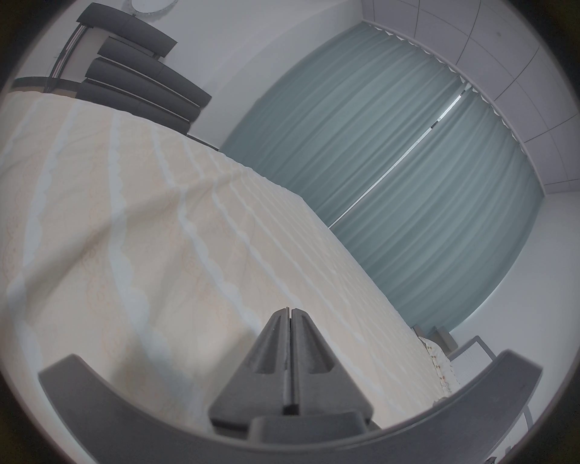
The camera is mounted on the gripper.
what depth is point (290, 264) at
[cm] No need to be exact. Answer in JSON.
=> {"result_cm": 26}
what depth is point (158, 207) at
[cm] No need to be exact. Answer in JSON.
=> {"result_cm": 13}
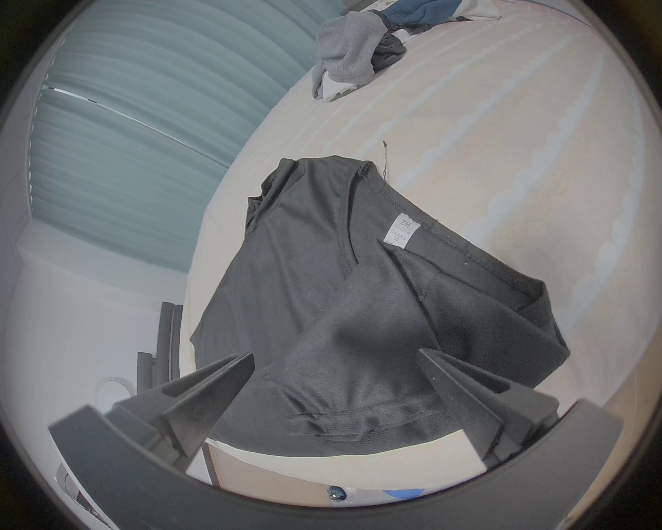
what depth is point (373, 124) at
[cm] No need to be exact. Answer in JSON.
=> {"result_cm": 19}
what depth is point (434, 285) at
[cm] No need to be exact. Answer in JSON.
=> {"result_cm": 10}
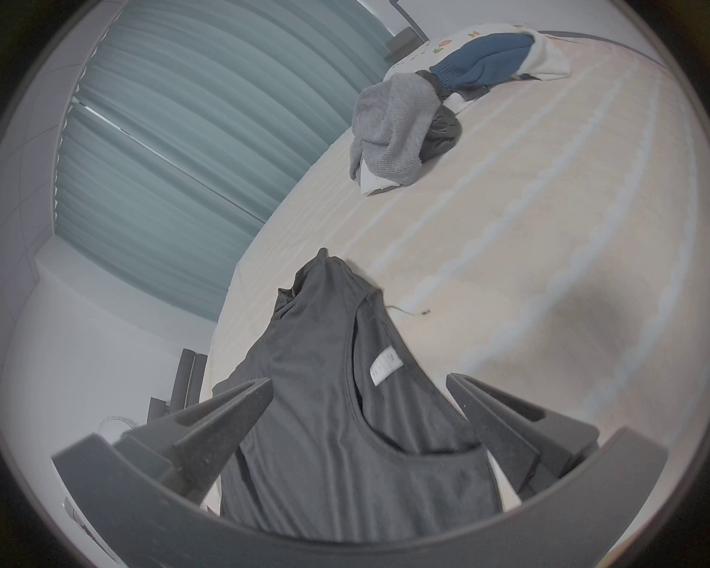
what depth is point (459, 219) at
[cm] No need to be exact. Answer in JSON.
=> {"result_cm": 18}
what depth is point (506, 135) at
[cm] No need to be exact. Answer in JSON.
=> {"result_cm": 17}
